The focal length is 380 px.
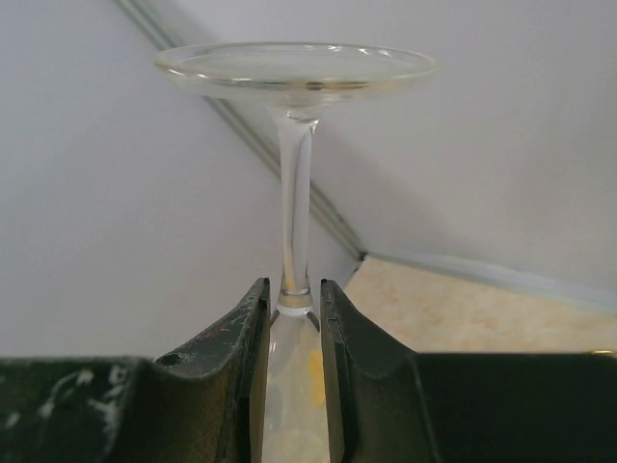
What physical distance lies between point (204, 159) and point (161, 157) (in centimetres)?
8.0

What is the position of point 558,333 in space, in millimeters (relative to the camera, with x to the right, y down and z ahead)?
(339, 133, 506)

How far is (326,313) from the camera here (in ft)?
0.366

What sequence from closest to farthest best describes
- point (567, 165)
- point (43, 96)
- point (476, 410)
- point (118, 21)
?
1. point (476, 410)
2. point (567, 165)
3. point (43, 96)
4. point (118, 21)

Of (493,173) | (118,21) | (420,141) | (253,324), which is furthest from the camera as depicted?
(118,21)

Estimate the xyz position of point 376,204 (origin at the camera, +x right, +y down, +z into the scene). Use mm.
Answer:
(131, -57, 731)

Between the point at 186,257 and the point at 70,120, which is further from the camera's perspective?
the point at 186,257

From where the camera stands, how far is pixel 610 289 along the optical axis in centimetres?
49.6

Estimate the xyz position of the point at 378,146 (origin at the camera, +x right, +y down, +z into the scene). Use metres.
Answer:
(0.106, -0.134, 0.570)

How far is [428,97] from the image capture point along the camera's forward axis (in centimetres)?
43.0

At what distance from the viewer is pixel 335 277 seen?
0.928m

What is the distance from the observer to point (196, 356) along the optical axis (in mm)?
76

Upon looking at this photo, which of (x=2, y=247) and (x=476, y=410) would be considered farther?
(x=2, y=247)

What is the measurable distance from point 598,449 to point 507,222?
55.7cm

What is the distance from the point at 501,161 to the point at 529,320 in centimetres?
25.2

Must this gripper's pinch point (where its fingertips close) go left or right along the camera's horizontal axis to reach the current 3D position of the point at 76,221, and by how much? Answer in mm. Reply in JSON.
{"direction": "left", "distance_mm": 387}

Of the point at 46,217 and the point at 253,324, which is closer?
the point at 253,324

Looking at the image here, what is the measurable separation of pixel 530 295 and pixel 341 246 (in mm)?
444

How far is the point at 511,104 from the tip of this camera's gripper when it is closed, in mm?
336

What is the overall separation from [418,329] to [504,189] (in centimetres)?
29.0

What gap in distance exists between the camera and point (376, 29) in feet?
1.300

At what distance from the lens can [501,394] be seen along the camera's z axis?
0.107ft

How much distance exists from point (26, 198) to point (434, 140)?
2.035 ft

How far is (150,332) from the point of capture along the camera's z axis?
71.8 centimetres

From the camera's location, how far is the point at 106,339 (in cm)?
67.9

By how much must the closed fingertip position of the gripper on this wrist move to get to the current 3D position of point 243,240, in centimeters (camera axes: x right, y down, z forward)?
(-13.2, -0.8, 64.5)

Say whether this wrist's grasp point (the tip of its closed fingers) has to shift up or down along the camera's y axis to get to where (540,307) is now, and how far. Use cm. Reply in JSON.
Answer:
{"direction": "down", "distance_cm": 8.6}
